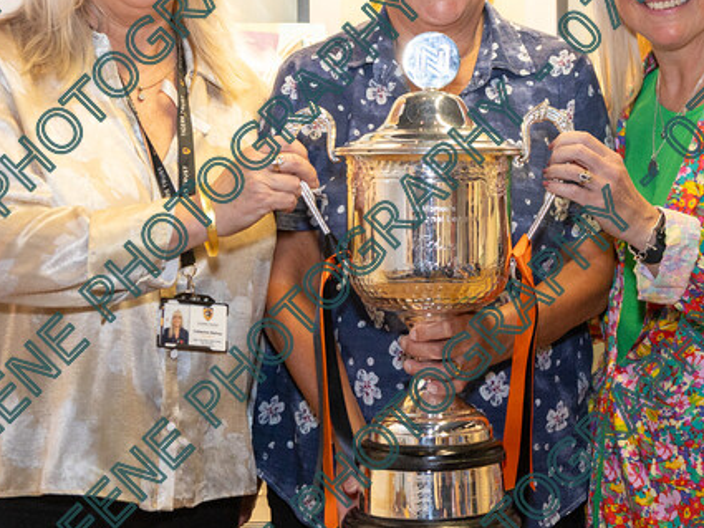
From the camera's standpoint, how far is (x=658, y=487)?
181cm

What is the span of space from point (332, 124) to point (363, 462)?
1.74 ft

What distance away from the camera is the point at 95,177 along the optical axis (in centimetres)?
183

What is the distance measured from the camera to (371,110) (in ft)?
6.45

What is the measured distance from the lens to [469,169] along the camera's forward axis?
1.66 m

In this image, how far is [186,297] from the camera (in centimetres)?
186

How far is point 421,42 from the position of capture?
1.79 m

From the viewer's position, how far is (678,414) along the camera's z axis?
1795 millimetres

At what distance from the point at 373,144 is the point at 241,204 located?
234 mm

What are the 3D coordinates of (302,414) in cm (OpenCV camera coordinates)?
(-8, 26, 201)

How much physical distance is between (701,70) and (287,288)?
79cm

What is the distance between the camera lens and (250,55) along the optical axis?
236 cm

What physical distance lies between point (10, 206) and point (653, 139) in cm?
103

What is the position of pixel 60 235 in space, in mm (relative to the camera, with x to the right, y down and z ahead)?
(-431, -44, 1748)

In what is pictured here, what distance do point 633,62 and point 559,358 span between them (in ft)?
1.81

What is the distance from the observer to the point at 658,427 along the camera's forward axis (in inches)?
71.5

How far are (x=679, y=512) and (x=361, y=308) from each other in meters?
0.62

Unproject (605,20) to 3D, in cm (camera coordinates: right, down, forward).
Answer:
(46, -44, 201)
